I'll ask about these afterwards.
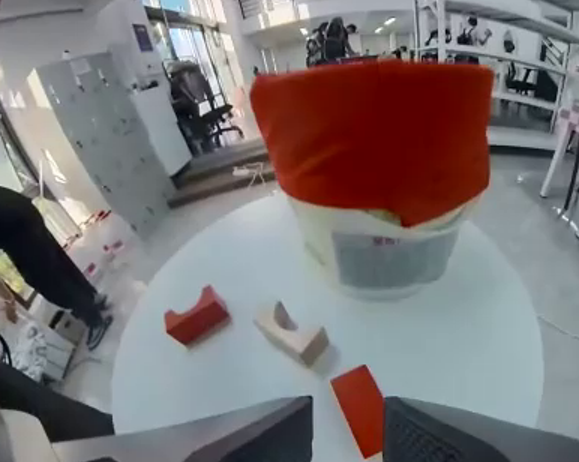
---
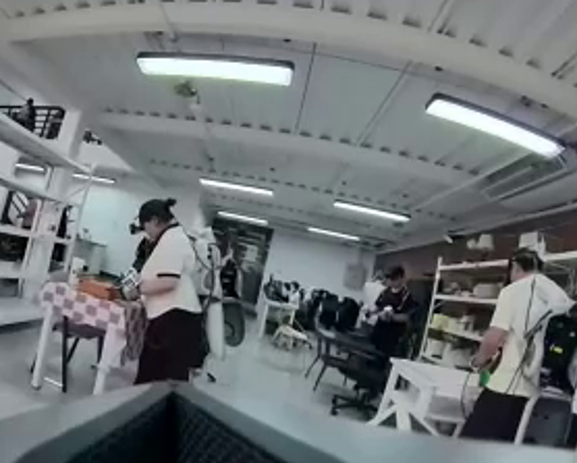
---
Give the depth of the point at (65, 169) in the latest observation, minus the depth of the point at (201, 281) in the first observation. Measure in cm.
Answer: 248 centimetres
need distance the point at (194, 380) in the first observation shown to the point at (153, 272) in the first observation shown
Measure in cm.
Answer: 179 centimetres
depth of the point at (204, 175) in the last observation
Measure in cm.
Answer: 464 centimetres
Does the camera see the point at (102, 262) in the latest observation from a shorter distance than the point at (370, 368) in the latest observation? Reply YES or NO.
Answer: NO
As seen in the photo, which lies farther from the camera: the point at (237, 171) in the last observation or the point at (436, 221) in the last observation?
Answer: The point at (436, 221) in the last observation
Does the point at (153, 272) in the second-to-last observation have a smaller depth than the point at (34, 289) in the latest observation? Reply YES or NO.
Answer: YES
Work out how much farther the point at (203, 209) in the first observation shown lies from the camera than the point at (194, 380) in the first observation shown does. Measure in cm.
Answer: 206 centimetres
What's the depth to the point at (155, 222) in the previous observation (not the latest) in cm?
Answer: 229 centimetres
